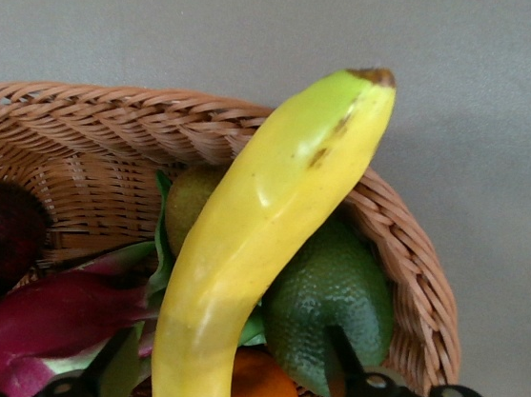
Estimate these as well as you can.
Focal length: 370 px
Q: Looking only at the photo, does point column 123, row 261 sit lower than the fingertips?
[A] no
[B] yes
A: [A]
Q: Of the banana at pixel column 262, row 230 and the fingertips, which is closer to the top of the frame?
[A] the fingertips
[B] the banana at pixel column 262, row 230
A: [B]
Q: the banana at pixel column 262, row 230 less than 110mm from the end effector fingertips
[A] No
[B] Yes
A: [B]
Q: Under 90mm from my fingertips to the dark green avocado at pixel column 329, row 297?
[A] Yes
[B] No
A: [A]
